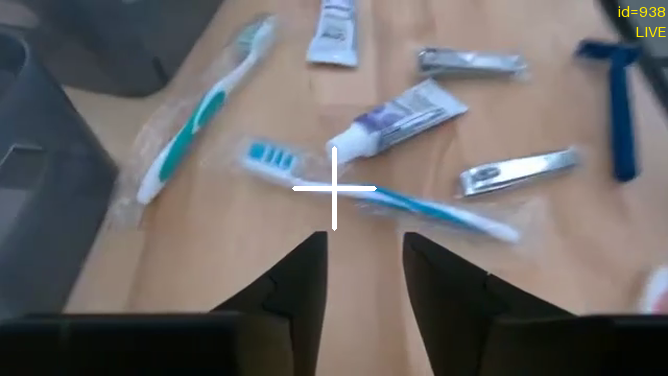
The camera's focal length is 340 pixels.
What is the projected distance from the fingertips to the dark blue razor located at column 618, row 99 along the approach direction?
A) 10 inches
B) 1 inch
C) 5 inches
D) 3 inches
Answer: C) 5 inches
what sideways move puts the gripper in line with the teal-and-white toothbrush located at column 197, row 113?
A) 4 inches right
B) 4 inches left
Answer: B) 4 inches left
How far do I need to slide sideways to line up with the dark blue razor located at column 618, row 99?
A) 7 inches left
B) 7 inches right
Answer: B) 7 inches right
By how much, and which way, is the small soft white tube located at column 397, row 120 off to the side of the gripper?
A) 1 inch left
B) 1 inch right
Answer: B) 1 inch right
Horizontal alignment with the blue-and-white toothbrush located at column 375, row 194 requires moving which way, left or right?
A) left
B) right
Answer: B) right
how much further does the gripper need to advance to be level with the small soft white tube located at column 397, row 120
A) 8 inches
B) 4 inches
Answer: B) 4 inches
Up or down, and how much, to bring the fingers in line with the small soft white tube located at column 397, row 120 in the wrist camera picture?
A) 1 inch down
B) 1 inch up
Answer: B) 1 inch up
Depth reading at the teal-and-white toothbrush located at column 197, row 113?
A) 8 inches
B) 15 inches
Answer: A) 8 inches
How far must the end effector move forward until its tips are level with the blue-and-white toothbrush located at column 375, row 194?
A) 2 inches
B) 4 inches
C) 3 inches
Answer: C) 3 inches
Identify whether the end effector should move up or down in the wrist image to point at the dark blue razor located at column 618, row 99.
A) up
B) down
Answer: A) up
